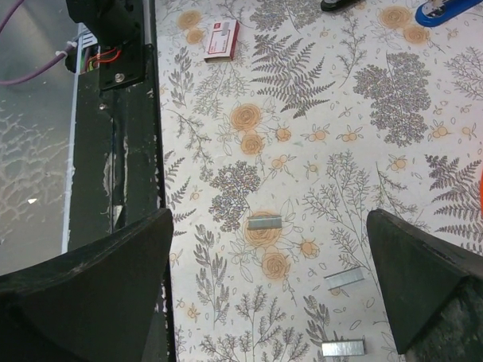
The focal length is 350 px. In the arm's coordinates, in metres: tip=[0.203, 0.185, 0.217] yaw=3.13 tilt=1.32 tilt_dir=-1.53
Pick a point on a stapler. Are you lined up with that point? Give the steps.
Stapler: at (452, 5)
Going straight down, the gripper lands at: (315, 284)
Gap right in the image ≈ 0.190 m
Gap up in the image ≈ 0.328 m
Image right, in the arm's axes = (cos(yaw), sin(yaw)) = (cos(3.13), sin(3.13)) = (-1.000, 0.012)
Image up, in the arm's axes = (-sin(yaw), cos(yaw)) = (-0.012, -1.000)
Move = gap right × image right + gap up × image up = 0.190 × (-1.000, 0.012) + 0.328 × (-0.012, -1.000) = (-0.194, -0.326) m
New position = tip + move = (0.203, 0.185) + (-0.194, -0.326) = (0.009, -0.141) m
Length of the move = √((-0.194)² + (-0.326)²) = 0.379 m
Lined up (within 0.02 m)? 0.379 ≥ 0.02, so no
